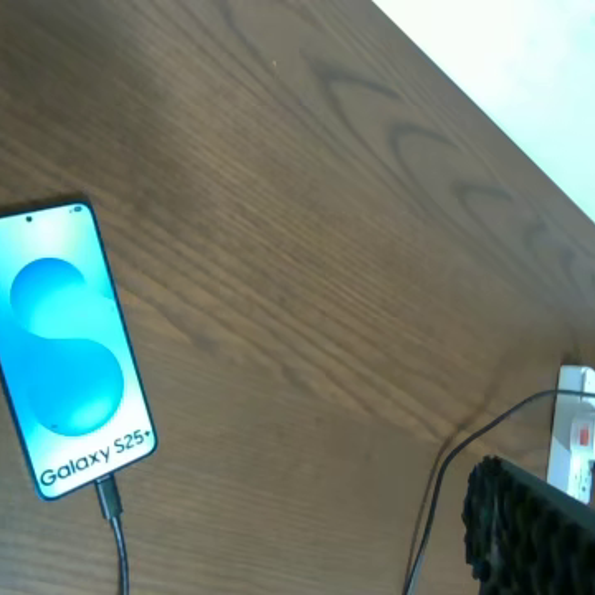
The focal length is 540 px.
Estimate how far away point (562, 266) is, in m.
0.658
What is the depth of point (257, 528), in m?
0.378
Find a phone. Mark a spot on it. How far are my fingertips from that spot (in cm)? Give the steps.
Where the fingertips would meet: at (218, 488), depth: about 9.5 cm
Phone: at (33, 255), depth: about 29.5 cm
Forward = object depth - fingertip depth = 29.5 - 9.5 = 20.0 cm
Right of the fingertips: about -10.4 cm
Down from the fingertips: about -5.7 cm
Total distance = sqrt(forward^2 + right^2 + down^2) = sqrt(20.0^2 + (-10.4)^2 + (-5.7)^2) = 23.3 cm
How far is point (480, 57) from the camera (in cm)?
50.9
